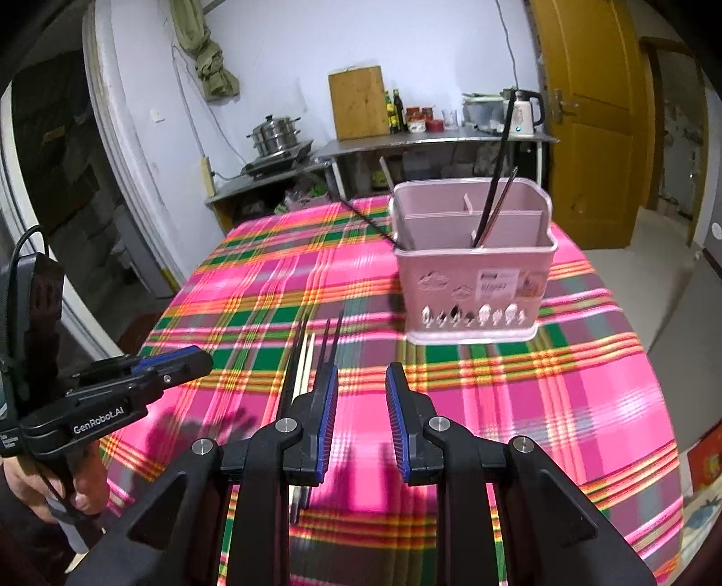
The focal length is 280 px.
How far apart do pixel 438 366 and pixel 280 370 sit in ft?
0.566

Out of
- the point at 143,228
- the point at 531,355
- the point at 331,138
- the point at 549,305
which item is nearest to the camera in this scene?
the point at 531,355

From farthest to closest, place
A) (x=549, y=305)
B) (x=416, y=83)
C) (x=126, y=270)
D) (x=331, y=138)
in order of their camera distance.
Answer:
(x=126, y=270), (x=331, y=138), (x=416, y=83), (x=549, y=305)

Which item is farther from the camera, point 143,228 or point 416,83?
point 416,83

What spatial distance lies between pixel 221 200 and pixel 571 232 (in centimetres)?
208.5

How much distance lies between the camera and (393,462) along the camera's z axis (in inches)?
7.90

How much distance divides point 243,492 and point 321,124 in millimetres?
1802

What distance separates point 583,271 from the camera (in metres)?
0.298

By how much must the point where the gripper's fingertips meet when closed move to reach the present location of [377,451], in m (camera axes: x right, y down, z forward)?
(0.014, 0.089, 0.082)

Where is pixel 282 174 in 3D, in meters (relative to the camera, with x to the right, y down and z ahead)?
(-0.369, -0.614, 1.192)

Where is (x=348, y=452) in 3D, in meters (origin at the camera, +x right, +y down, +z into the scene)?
(-0.010, 0.129, 0.216)

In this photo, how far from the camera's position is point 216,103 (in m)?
1.295

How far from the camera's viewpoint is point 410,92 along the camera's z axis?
1.233 meters

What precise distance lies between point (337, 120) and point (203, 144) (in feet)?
2.617

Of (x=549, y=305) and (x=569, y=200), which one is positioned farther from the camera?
(x=569, y=200)

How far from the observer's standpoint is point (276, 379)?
0.965 feet

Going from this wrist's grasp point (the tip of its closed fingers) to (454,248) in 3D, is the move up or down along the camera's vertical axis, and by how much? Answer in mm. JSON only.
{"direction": "up", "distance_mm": 90}

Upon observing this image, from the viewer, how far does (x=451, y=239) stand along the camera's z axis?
253 mm

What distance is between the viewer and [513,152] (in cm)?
129.5

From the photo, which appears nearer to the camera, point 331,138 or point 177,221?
point 177,221

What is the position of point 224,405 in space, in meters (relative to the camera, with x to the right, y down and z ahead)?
(-0.156, 0.119, 0.279)

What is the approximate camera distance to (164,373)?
14.0 centimetres

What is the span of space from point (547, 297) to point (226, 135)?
6.541 feet

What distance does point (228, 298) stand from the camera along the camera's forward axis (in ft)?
1.440

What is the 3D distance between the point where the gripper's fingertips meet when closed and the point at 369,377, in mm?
147

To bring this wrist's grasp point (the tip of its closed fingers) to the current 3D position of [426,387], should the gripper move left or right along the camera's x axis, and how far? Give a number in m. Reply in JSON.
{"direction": "right", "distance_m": 0.061}

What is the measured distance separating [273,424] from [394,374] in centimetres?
5.5
